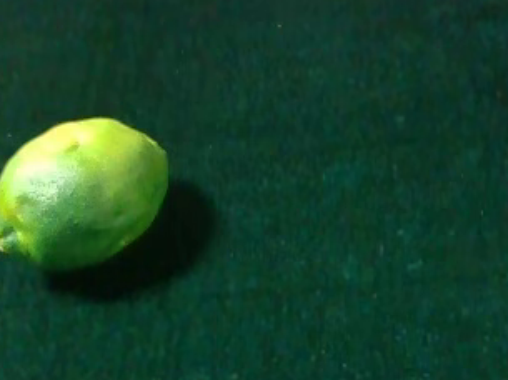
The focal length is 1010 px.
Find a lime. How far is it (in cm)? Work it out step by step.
Location: (77, 194)
Edges: (47, 270), (109, 119)
Apparent span = √((109 - 47)² + (270 - 119)²) = 163 px
Real span ≈ 7.6 cm
Distance = focal length · real span / apparent span = 1010 · 7.6 / 163 = 47.1 cm
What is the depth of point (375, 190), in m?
0.505
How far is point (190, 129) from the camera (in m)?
0.544
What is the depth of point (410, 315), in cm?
45.5
